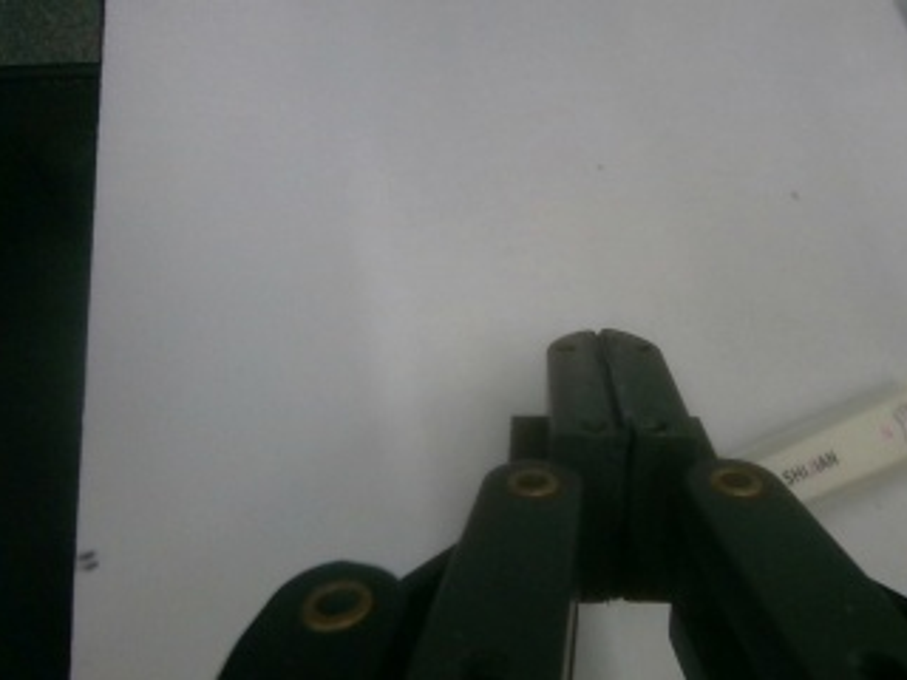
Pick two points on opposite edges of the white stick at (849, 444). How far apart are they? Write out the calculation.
Physical span ~ 1.3 cm
Opposite edges: (835, 409), (862, 477)
Apparent span = sqrt((862 - 835)**2 + (477 - 409)**2) = 73 px
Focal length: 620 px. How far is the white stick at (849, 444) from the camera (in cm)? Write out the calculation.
Depth = focal length * physical span / apparent span = 620 * 1.3 / 73 = 11.0 cm
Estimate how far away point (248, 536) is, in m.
0.10
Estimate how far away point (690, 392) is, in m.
0.12
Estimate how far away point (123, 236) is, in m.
0.12
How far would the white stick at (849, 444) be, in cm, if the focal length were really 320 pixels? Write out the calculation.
Depth = focal length * physical span / apparent span = 320 * 1.3 / 73 = 5.7 cm
